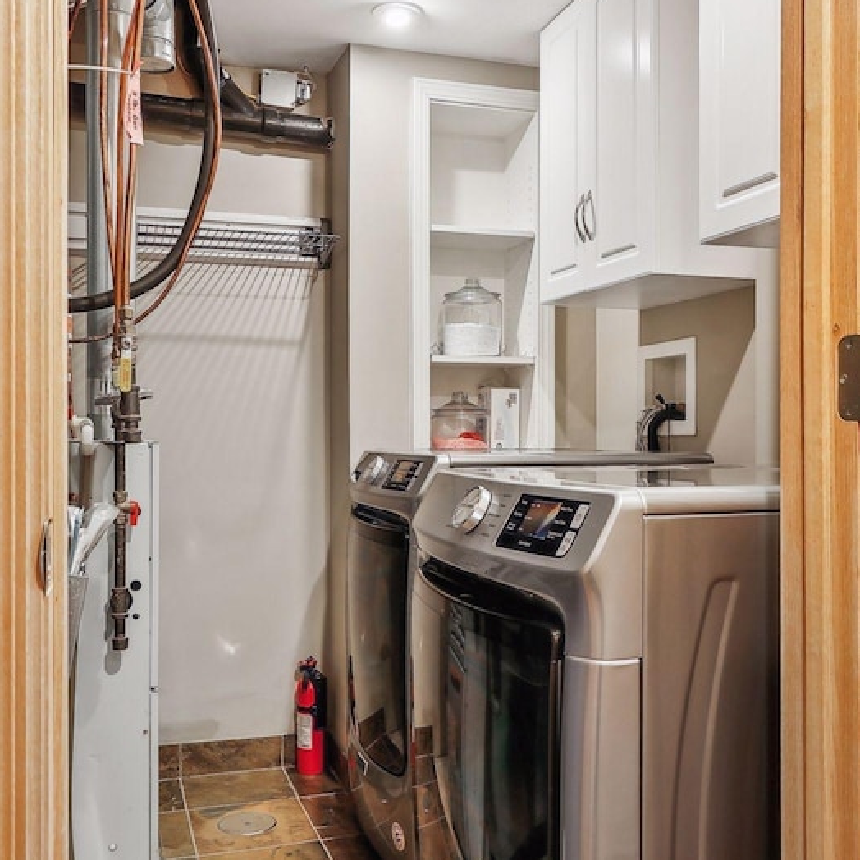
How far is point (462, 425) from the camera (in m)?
3.428
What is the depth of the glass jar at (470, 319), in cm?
343.4
